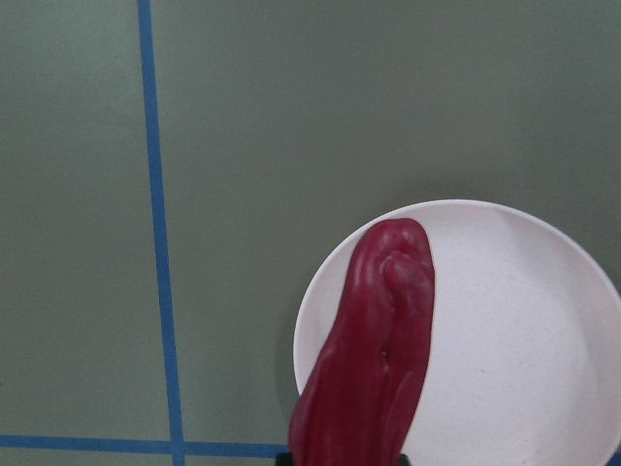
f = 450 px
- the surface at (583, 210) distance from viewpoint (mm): 285
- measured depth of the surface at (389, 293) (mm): 158
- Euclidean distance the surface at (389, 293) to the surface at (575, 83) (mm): 220
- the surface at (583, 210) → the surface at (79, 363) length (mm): 381
